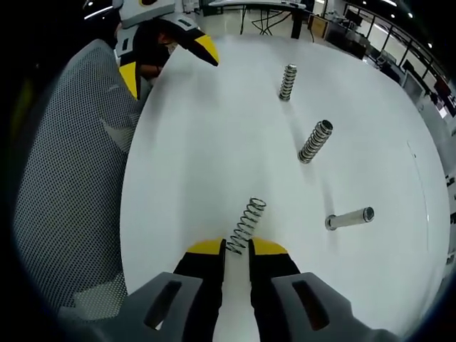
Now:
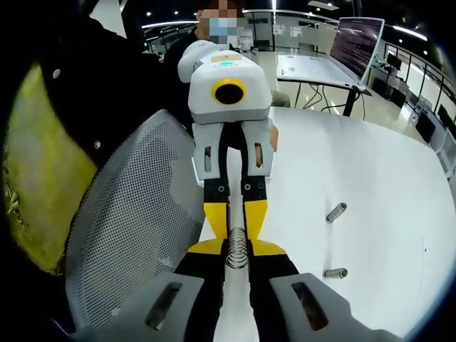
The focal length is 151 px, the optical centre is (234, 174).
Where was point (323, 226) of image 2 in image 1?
[277, 104]
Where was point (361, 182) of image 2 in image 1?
[315, 75]
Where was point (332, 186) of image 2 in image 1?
[279, 74]
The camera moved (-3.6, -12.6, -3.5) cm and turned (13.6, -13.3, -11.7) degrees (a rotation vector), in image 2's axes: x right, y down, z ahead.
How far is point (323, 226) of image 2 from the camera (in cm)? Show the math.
Same point in image 1: (277, 104)
Lens distortion: too large to triangulate
Depth ≈ 21.9 cm
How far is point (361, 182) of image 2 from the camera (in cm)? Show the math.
Same point in image 1: (315, 75)
Lens distortion: too large to triangulate
Depth ≈ 25.3 cm
